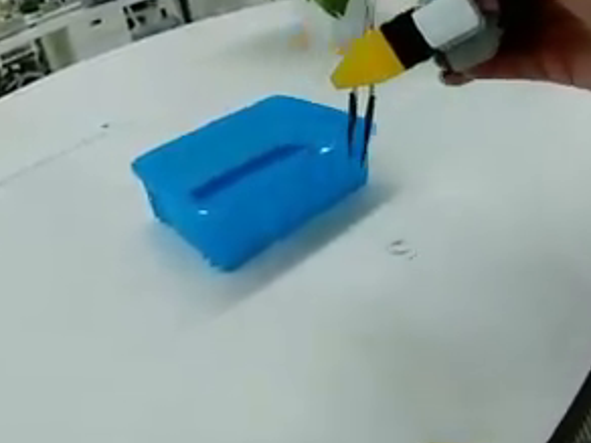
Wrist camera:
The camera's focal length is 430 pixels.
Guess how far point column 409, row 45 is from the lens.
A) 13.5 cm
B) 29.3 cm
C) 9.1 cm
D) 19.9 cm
D)
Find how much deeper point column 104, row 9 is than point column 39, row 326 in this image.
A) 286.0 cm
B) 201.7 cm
B)
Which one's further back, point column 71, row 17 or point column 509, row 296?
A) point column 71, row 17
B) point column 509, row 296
A)
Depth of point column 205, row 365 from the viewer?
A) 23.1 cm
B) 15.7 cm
A)
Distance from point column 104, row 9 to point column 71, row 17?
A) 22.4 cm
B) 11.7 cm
A)
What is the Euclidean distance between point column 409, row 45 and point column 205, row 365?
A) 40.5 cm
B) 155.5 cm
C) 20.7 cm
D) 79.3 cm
C)
